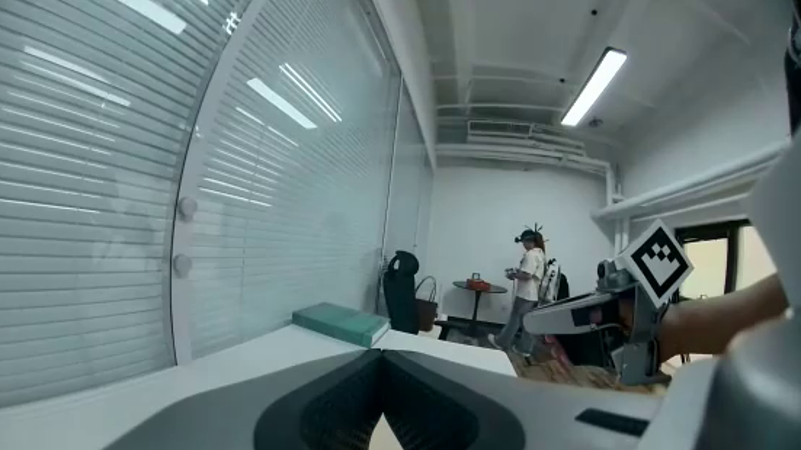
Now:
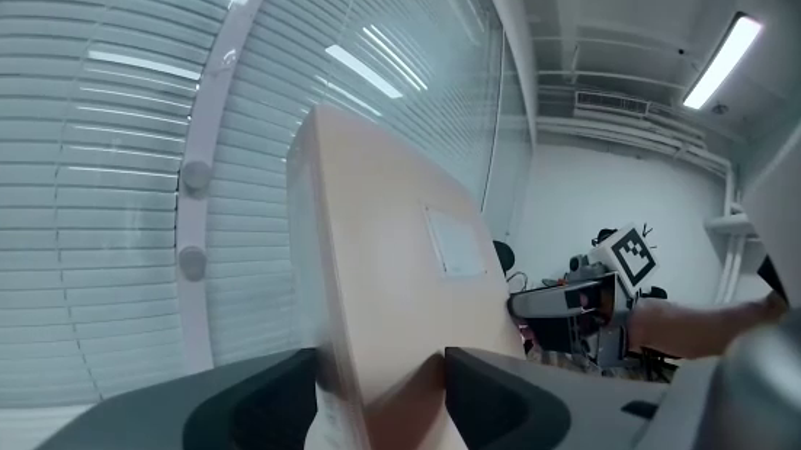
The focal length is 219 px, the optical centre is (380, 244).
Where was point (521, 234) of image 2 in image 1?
[427, 245]
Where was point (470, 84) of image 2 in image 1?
[370, 124]
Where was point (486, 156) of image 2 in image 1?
[385, 179]
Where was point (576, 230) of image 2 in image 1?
[475, 236]
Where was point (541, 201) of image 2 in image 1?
[443, 214]
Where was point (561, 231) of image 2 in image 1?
[464, 238]
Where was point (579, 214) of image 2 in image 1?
[478, 222]
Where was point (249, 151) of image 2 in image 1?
[216, 180]
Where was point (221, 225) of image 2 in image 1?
[197, 229]
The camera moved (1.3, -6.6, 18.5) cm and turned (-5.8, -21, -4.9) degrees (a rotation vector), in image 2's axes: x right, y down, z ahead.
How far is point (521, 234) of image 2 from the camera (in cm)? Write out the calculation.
Same point in image 1: (427, 245)
Lens distortion: too large to triangulate
Estimated depth ~ 284.1 cm
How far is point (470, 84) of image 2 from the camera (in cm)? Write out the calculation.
Same point in image 1: (370, 124)
Lens distortion: too large to triangulate
Estimated depth ~ 69.0 cm
